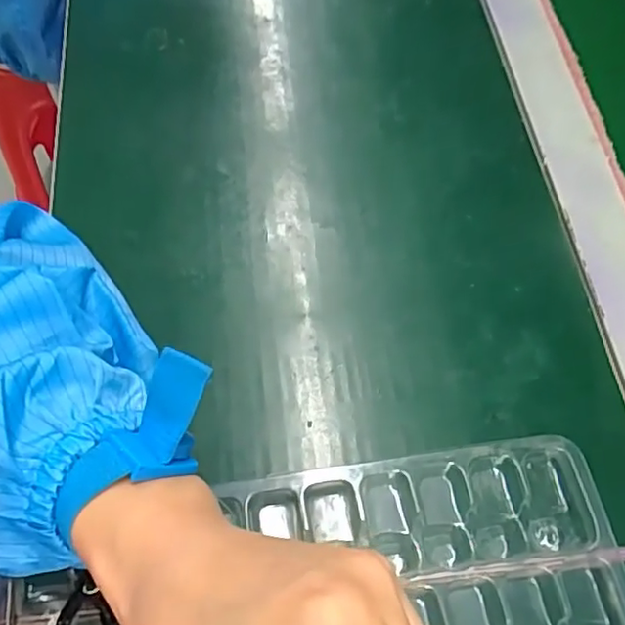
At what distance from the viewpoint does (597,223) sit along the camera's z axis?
369 mm

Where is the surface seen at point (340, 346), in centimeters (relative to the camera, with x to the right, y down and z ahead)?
(1.5, 2.0, 32.4)

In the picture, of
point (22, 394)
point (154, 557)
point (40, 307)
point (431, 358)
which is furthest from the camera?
point (431, 358)

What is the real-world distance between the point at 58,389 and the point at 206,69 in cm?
27.5

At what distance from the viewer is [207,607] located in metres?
0.16

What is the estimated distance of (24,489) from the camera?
209 millimetres

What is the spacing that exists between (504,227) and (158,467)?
253mm

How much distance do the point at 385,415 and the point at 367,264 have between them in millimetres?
93

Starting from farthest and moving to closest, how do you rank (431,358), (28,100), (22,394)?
(28,100), (431,358), (22,394)

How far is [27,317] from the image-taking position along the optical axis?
246 mm

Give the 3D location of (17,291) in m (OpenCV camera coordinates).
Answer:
(-0.119, -0.007, 0.246)

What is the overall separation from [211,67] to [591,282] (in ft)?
0.90

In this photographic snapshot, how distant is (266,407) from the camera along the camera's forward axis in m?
0.30

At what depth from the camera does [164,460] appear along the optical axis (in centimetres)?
21.5

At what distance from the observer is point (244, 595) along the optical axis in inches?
6.22

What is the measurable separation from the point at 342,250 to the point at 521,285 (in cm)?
10.2

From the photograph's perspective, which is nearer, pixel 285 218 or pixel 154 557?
pixel 154 557

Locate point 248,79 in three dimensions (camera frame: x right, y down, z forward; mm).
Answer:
(-43, -150, 421)

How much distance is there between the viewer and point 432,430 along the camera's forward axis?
30.0cm

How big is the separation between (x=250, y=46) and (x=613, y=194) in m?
0.26

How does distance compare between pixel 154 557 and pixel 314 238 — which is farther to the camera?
pixel 314 238

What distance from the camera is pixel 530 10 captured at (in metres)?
0.48

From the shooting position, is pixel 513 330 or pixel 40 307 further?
pixel 513 330
